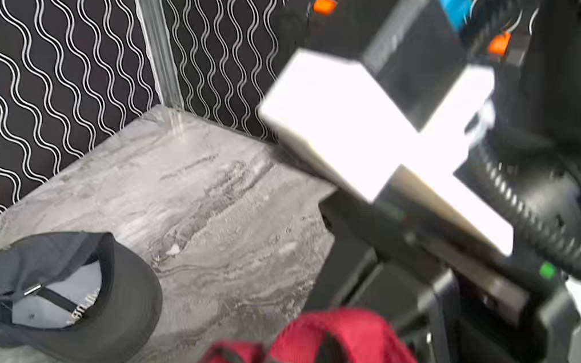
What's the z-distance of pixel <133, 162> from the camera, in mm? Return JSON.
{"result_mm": 754}
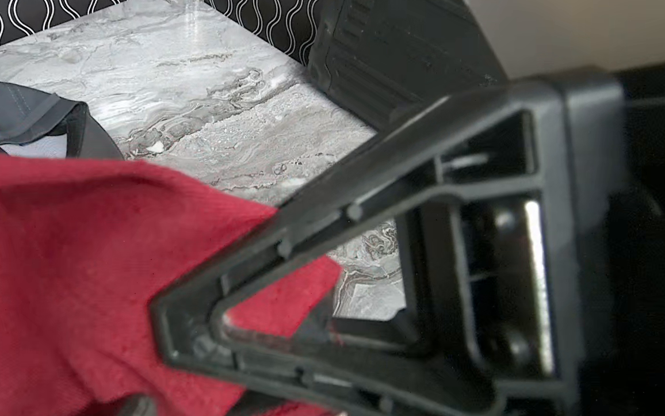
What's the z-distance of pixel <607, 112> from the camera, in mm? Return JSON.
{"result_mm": 74}
